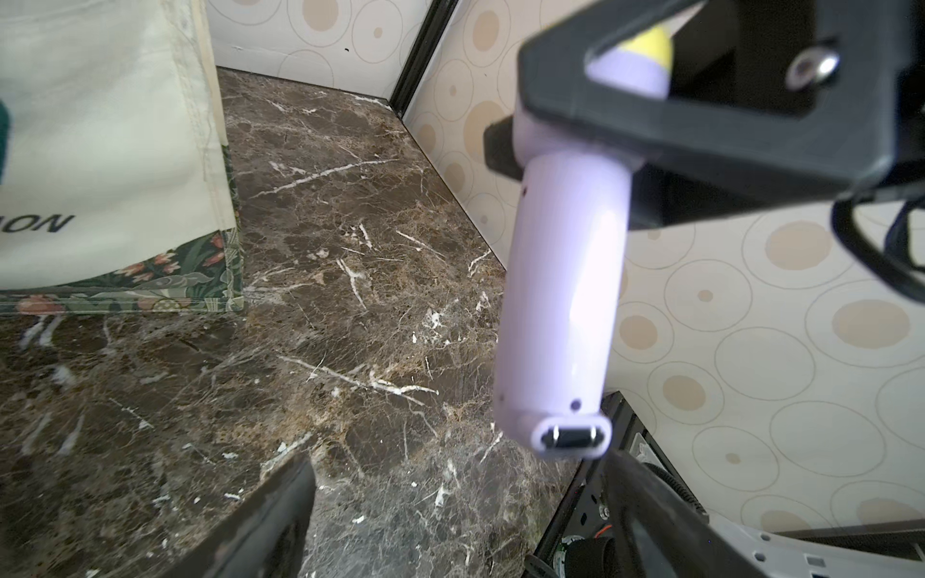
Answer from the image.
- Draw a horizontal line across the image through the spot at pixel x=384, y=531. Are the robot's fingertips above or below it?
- The robot's fingertips appear above the spot at pixel x=384, y=531 in the image.
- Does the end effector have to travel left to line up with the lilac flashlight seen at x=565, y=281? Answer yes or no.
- no
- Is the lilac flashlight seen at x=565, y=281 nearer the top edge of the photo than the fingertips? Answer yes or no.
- Yes.
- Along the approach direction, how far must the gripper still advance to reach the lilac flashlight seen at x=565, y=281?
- Around 0.017 m forward.
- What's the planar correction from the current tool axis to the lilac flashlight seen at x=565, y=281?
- Go 0.029 m right and 0.050 m up.
